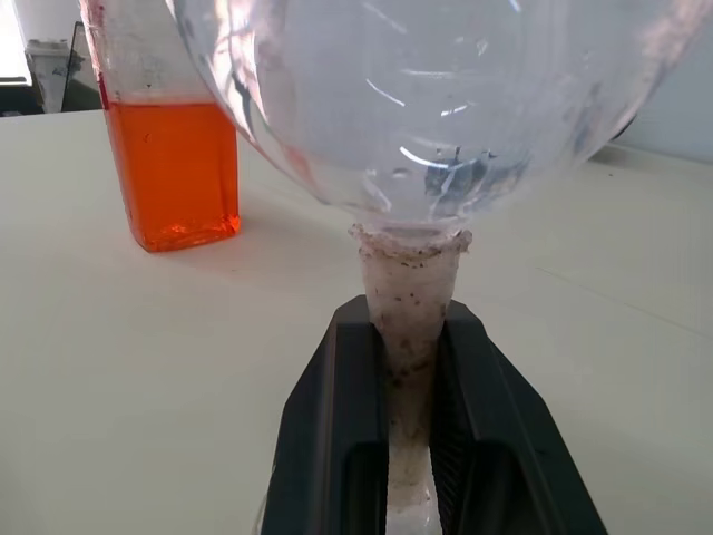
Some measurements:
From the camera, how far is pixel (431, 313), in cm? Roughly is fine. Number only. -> 7
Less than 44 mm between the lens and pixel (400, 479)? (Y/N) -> N
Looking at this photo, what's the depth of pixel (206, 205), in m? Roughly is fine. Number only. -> 0.24
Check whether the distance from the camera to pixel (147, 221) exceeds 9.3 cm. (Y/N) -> Y
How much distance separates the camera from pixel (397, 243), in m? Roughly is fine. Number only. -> 0.07
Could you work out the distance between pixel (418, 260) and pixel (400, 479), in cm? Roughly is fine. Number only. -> 5
